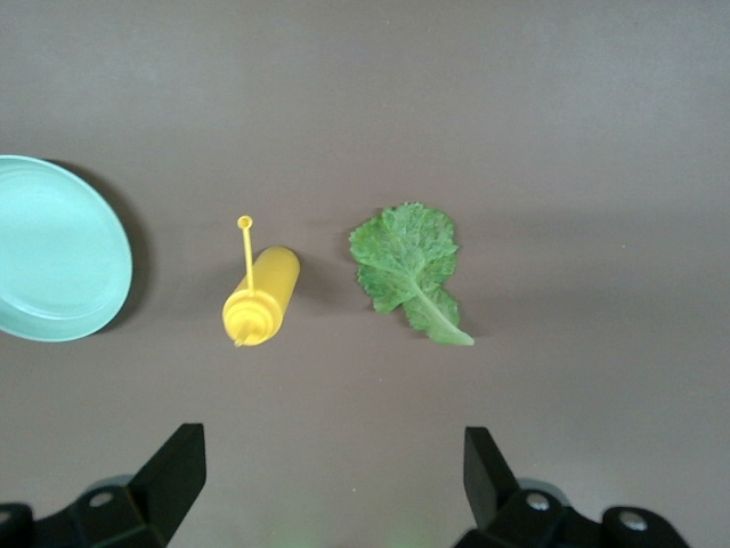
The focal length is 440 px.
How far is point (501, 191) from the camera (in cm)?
46.4
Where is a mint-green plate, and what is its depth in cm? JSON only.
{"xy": [64, 246], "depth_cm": 46.9}
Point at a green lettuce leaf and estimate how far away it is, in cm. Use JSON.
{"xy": [404, 248], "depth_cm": 46.5}
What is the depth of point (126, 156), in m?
0.446
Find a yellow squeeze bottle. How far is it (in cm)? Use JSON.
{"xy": [254, 308], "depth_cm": 34.0}
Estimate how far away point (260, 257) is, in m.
0.441
